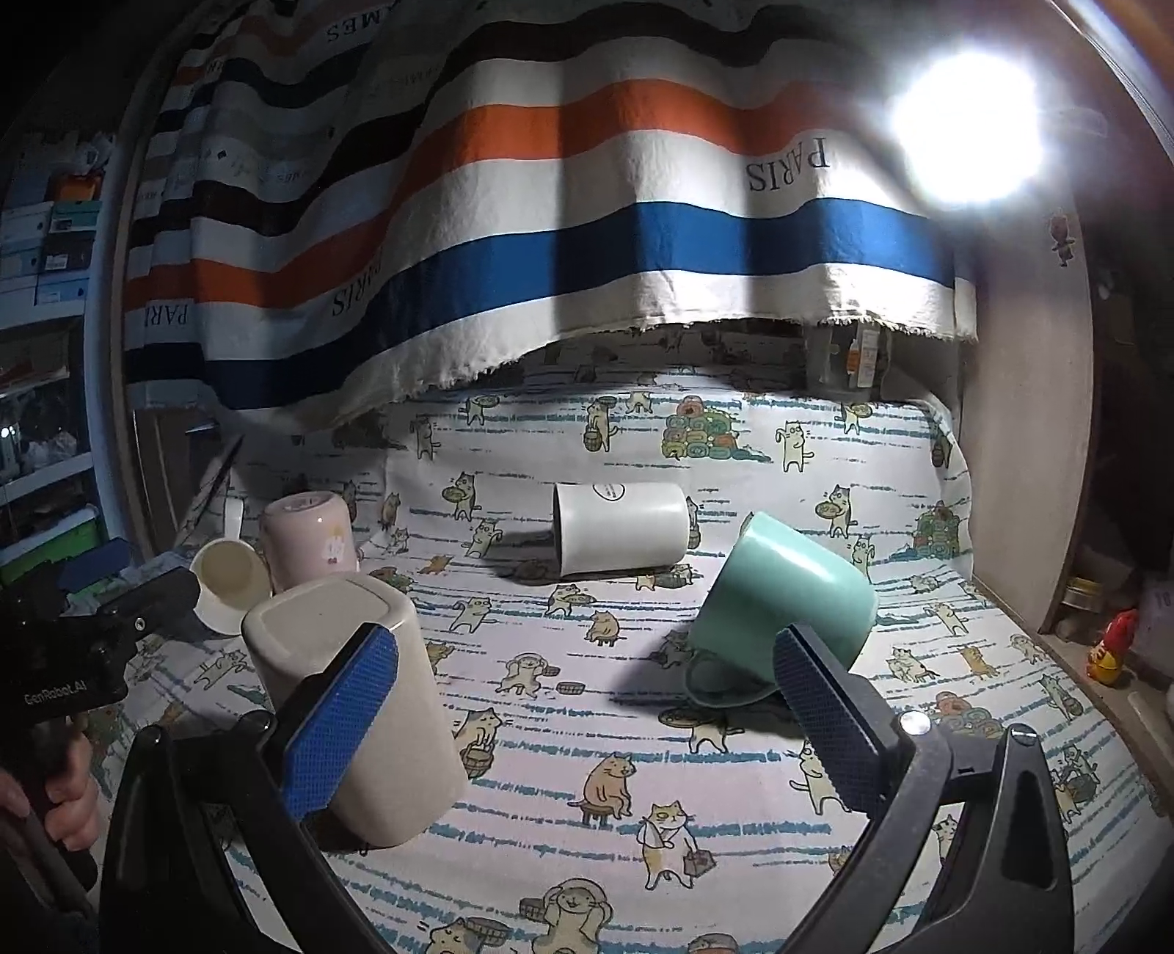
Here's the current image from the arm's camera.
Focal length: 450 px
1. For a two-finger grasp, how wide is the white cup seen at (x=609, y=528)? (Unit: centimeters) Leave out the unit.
7.3
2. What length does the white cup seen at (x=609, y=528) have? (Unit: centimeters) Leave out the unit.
11.4
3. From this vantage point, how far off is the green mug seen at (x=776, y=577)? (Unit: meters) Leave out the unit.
0.211
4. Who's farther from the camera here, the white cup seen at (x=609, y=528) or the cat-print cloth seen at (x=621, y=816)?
white cup
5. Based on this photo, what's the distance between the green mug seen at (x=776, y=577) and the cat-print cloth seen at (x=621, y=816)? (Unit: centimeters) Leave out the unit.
13.7
